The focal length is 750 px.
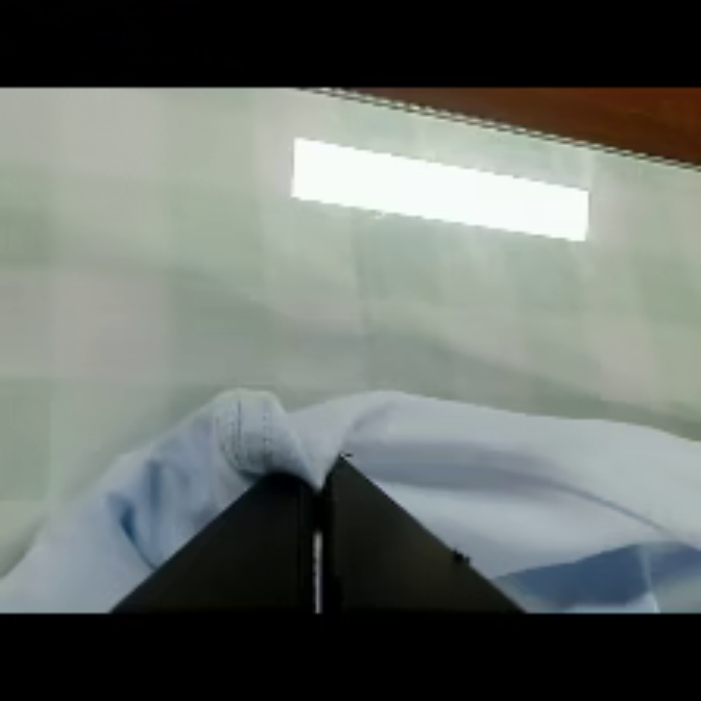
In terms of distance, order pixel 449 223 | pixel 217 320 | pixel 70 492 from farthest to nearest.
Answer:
pixel 449 223, pixel 217 320, pixel 70 492

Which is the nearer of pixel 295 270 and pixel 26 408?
pixel 26 408

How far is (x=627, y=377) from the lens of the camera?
1.133ft

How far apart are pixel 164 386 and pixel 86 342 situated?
30mm

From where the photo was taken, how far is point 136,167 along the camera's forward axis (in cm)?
28.1

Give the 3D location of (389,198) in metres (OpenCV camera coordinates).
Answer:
(0.027, -0.071, 0.324)

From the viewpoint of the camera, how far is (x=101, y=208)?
0.270 metres

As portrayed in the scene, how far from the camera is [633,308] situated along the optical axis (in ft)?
1.186

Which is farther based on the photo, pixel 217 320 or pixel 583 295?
pixel 583 295

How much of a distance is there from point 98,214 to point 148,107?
2.07 inches

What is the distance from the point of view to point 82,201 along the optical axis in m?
0.268

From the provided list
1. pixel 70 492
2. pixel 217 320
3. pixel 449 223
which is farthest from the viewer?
pixel 449 223

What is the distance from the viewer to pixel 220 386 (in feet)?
0.874

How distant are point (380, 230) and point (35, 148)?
0.137 metres

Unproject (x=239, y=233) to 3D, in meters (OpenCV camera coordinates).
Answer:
(-0.034, -0.050, 0.289)

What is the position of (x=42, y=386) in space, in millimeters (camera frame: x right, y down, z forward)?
(-92, 8, 243)

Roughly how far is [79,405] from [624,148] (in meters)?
0.310

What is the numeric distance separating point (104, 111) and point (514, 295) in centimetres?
18.7

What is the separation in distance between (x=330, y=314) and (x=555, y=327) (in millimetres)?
111

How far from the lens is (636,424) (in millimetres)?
338

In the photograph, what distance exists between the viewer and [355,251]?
30.8 centimetres

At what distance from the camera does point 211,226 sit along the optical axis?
0.936ft

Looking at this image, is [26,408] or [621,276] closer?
[26,408]
